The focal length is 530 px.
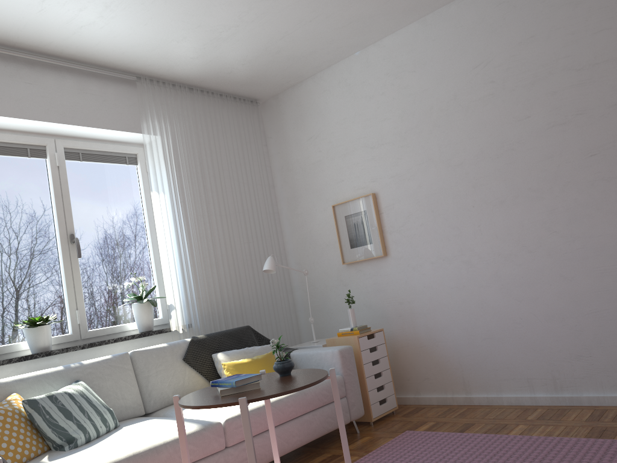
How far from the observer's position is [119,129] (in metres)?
4.01

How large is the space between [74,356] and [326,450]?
5.68 feet

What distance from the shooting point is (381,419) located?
3.95m

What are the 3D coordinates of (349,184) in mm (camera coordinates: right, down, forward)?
(348, -485, 4570)

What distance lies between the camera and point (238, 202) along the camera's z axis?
4675mm

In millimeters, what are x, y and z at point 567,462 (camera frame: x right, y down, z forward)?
(1230, 1048, 2532)

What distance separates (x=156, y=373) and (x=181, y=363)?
19cm

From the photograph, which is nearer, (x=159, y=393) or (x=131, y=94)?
(x=159, y=393)

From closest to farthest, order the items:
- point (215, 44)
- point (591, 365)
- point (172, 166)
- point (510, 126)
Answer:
point (591, 365) < point (510, 126) < point (215, 44) < point (172, 166)

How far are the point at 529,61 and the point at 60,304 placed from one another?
3.58 metres

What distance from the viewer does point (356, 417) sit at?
3.63 meters

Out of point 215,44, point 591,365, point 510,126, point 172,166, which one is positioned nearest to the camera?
point 591,365

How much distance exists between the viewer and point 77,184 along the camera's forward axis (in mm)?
3950

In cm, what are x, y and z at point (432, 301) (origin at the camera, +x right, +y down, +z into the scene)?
(95, 46, 410)

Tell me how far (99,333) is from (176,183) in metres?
1.26

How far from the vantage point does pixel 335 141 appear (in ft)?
15.2

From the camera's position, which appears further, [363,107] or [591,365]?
[363,107]

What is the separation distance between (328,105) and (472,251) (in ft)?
5.93

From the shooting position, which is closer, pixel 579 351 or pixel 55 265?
pixel 579 351

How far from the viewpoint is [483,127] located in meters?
3.78

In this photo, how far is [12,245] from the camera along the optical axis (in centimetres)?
354

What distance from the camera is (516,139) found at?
3636 millimetres

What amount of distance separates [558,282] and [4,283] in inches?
142
